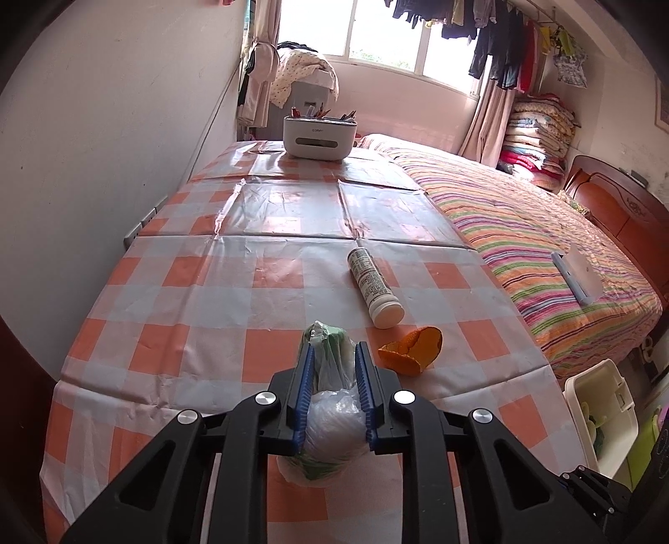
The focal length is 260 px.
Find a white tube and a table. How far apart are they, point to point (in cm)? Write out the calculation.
White tube: pixel (374, 287), depth ≈ 25.3 cm
Table: pixel (201, 293), depth ≈ 24.8 cm
Gap across the image ≈ 18.2 cm
Depth gap = 25.3 - 24.8 = 0.5 cm
Straight-line distance = √(gap across the image² + depth gap²) = √(18.2² + 0.5²) = 18.2 cm
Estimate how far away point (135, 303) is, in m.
0.220
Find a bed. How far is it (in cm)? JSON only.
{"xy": [544, 234], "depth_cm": 54.1}
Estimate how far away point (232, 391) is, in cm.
17.8
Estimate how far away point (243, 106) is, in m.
1.173
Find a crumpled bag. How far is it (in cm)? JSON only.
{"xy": [330, 402], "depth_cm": 9.6}
